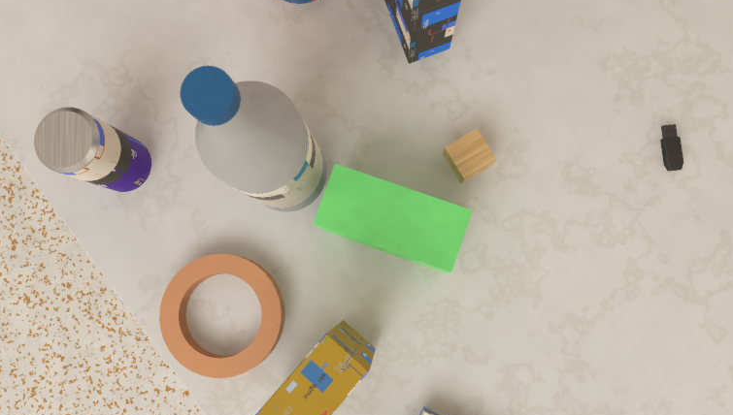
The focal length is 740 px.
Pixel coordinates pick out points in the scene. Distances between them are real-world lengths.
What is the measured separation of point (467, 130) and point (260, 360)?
28.5cm

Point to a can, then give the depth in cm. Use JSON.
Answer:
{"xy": [91, 150], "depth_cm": 57.4}

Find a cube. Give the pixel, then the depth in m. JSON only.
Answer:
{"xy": [469, 156], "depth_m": 0.662}

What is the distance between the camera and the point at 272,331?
2.176ft

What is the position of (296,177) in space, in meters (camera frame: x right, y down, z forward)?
(-0.053, -0.022, 0.556)

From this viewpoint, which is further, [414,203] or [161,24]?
[161,24]

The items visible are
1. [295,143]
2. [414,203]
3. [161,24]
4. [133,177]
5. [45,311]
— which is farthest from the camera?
[45,311]

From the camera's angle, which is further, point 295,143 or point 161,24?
point 161,24

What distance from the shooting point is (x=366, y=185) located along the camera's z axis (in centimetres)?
61.7

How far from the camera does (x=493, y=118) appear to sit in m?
0.70

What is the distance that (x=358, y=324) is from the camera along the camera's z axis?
0.69 meters

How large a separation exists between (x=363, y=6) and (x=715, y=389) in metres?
0.48

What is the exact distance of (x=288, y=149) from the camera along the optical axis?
50.2cm

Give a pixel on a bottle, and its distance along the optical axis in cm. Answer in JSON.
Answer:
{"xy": [253, 139], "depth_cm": 46.9}

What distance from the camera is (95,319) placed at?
1477 mm

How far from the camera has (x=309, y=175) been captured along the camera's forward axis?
0.59 metres

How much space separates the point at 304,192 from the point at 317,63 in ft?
0.50

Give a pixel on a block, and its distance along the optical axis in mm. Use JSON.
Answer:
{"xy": [392, 218], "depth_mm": 613}

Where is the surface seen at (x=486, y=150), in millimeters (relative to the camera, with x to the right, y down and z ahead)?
(107, -51, 662)

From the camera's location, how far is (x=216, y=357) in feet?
2.19

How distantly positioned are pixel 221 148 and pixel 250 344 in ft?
0.82
